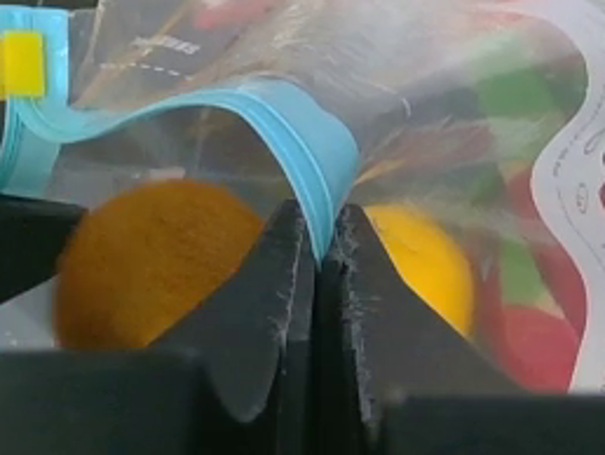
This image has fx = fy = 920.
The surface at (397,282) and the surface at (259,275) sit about 0.016 meters from each other.
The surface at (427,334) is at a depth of 0.094 meters.
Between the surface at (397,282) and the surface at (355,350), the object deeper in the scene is the surface at (397,282).
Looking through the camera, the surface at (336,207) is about 0.143 meters away.
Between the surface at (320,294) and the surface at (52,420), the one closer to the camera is the surface at (52,420).
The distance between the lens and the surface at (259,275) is 0.111 meters.
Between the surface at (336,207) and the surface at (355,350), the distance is 0.057 meters.
